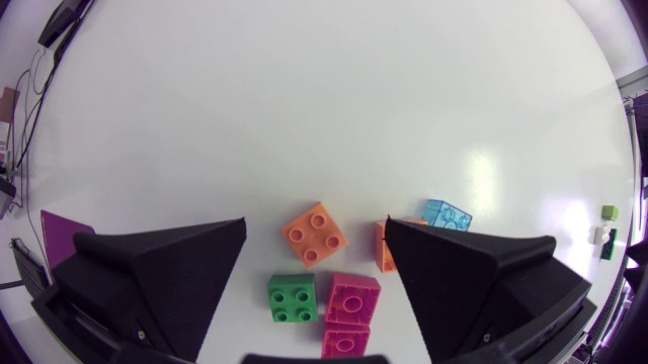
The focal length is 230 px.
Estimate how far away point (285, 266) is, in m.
0.15
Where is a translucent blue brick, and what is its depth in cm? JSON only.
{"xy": [448, 214], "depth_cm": 13.4}
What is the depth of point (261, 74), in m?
0.17
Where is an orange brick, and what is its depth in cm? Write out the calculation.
Pixel: (314, 233)
Endpoints: (293, 250), (334, 222)
Apparent size = sqrt((334 - 293)**2 + (250 - 222)**2) = 50 px
Physical size ~ 3.2 cm
Depth = focal length * physical size / apparent size = 230 * 3.2 / 50 = 14.7 cm
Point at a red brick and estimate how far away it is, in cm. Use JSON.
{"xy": [352, 297], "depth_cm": 13.4}
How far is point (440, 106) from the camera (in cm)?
16.1
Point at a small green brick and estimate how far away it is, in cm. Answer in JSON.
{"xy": [294, 298], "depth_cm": 13.3}
